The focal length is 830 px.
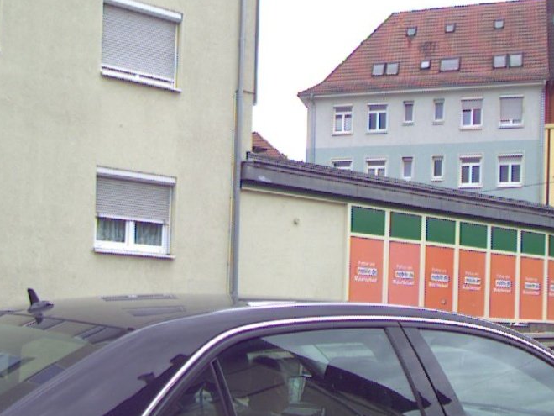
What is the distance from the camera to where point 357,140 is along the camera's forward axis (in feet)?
177

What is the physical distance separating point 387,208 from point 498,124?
35.5 meters

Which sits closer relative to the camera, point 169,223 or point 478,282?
point 169,223

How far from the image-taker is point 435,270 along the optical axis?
19.5 metres

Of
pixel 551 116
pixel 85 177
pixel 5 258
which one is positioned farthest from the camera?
pixel 551 116

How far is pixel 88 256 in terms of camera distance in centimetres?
1373

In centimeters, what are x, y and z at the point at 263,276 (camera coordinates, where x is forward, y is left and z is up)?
(1630, 29, -128)

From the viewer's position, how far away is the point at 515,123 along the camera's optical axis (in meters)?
51.9

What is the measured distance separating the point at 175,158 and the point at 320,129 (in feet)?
131

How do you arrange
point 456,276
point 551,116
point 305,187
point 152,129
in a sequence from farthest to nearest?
point 551,116 > point 456,276 > point 305,187 > point 152,129

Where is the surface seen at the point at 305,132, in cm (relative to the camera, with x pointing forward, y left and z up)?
(5499, -170, 464)

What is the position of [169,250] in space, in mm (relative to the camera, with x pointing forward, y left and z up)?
(14760, 1943, -722)

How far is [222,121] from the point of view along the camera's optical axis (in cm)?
1581

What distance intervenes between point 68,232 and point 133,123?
2.26 metres

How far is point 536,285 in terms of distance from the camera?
22018 mm

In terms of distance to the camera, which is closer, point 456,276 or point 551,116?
point 456,276

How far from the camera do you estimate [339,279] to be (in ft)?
57.7

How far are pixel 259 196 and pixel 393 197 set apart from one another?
3721 millimetres

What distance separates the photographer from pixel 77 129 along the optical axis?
45.2 feet

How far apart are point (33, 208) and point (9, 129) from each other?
127cm

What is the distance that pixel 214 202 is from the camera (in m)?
15.6

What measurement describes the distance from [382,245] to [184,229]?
5.18 metres

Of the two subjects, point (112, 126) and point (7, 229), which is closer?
point (7, 229)
